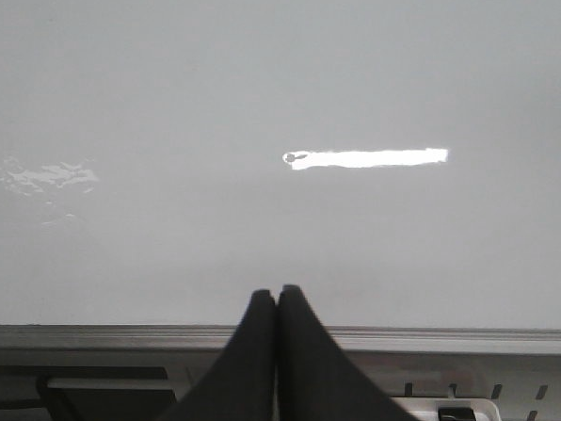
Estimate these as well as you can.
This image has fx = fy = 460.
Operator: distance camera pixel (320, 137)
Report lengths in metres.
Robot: 0.342 m from the camera.
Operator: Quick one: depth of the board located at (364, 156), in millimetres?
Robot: 340 mm, roughly.
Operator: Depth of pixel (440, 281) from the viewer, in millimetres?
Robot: Looks like 341 mm.
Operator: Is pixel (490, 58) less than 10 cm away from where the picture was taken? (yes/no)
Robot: No
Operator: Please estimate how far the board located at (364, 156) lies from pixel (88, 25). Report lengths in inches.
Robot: About 9.2 in.
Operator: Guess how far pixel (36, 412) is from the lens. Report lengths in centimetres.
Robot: About 50.1 cm from the camera.
